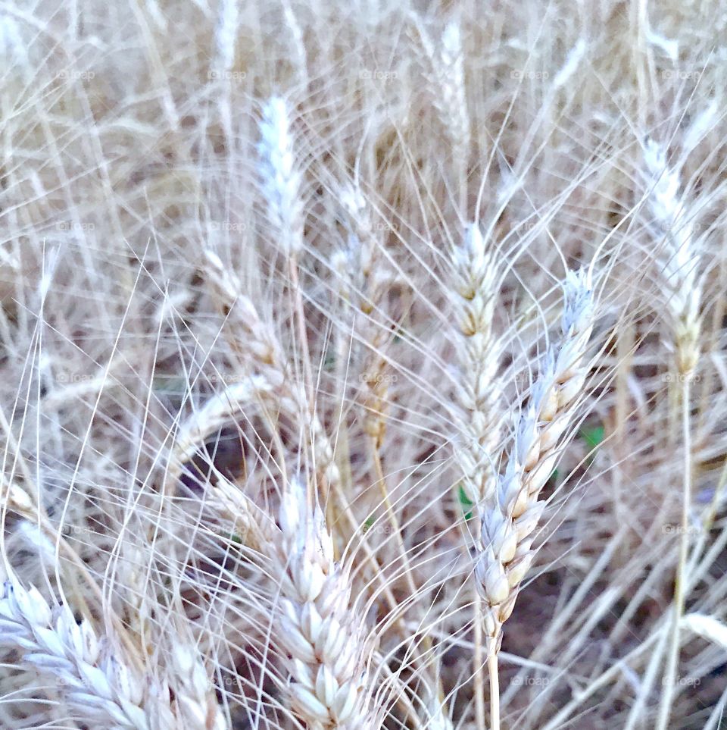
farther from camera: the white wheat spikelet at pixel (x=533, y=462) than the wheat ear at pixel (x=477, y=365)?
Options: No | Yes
No
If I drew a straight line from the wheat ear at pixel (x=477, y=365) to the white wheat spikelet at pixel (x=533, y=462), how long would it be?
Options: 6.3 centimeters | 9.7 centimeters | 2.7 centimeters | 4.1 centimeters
4.1 centimeters
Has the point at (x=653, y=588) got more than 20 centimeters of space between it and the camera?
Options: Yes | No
Yes
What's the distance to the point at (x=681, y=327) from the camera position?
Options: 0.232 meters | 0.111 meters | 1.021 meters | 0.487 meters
0.232 meters
